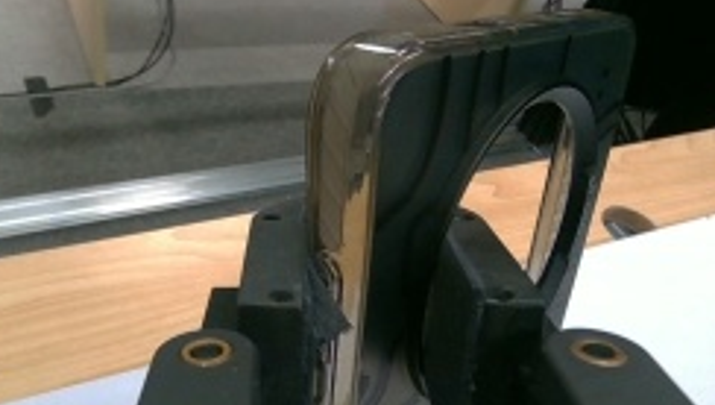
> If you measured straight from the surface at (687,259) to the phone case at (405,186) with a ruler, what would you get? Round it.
The 3D distance between the surface at (687,259) and the phone case at (405,186) comes to 0.45 meters.
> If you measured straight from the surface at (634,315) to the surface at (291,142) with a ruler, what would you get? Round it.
The 3D distance between the surface at (634,315) and the surface at (291,142) comes to 1.19 meters.
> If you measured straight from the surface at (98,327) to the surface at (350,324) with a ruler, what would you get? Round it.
The 3D distance between the surface at (98,327) and the surface at (350,324) comes to 0.28 meters.
